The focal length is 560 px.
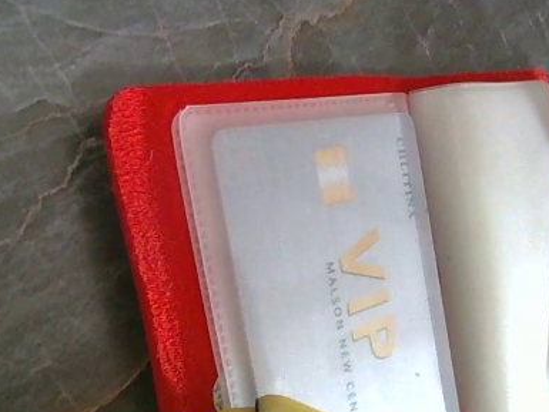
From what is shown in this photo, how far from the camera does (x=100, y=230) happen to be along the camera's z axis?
3.65 inches

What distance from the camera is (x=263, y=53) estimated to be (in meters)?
0.12

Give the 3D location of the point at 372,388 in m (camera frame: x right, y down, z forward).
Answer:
(0.020, 0.036, 0.111)

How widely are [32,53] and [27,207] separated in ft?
0.08

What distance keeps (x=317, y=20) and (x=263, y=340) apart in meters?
0.07

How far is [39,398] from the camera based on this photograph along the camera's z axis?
0.08 meters

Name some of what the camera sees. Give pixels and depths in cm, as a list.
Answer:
- pale credit card (337, 278): 10.9 cm

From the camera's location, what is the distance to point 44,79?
9.0 centimetres

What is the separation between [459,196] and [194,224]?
0.07 metres

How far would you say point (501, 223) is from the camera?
0.442 ft

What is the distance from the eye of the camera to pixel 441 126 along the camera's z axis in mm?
131

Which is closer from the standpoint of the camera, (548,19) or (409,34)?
(409,34)

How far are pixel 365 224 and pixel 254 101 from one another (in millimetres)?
34

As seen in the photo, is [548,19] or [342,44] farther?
[548,19]

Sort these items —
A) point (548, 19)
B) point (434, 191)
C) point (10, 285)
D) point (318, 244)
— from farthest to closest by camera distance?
point (548, 19) > point (434, 191) > point (318, 244) > point (10, 285)

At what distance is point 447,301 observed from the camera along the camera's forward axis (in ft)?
0.43

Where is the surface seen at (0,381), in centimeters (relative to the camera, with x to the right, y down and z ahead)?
(-4.1, 2.6, 8.1)

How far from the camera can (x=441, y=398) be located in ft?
0.41
